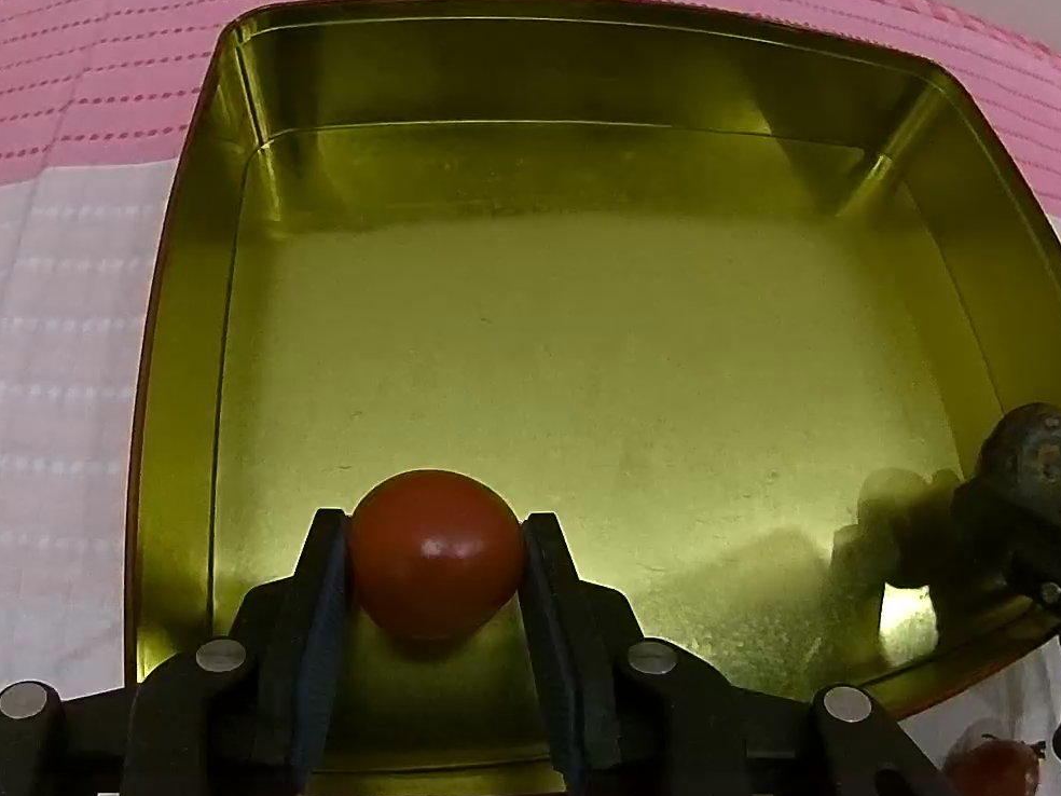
far object the red tomato @ (435, 568) vs the gold tin @ (645, 317)	The gold tin
width of the red tomato @ (435, 568)	3.0 centimetres
point-to-point distance the red tomato @ (435, 568)–the gold tin @ (645, 317)	9.8 centimetres
